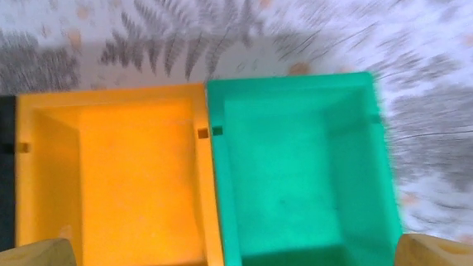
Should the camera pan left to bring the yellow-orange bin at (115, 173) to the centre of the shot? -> yes
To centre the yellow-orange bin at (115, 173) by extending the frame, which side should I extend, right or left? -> left
